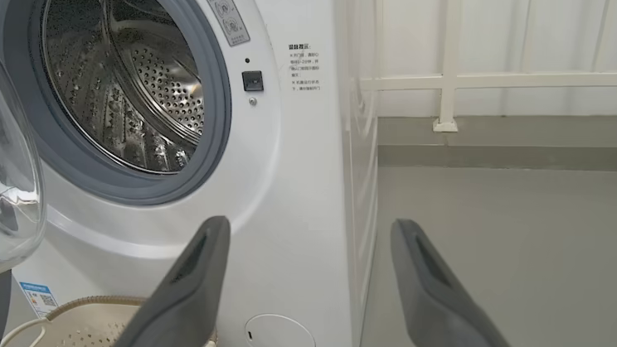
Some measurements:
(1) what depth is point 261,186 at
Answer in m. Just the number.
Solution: 0.470
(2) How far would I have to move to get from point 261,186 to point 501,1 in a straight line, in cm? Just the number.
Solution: 93.2
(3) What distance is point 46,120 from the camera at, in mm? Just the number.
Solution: 541
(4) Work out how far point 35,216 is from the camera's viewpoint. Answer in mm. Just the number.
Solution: 370
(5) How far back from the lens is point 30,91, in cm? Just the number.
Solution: 51.9
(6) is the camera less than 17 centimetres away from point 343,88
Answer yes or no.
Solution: No.
